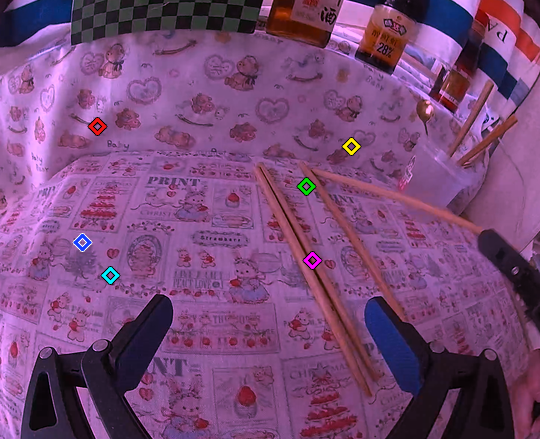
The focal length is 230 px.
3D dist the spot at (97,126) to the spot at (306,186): 25 centimetres
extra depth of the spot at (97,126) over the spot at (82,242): 5 centimetres
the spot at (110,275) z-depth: 13 centimetres
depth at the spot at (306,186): 26 centimetres
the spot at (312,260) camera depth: 18 centimetres
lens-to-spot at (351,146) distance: 28 centimetres
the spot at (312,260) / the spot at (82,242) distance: 19 centimetres
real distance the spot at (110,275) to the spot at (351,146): 30 centimetres
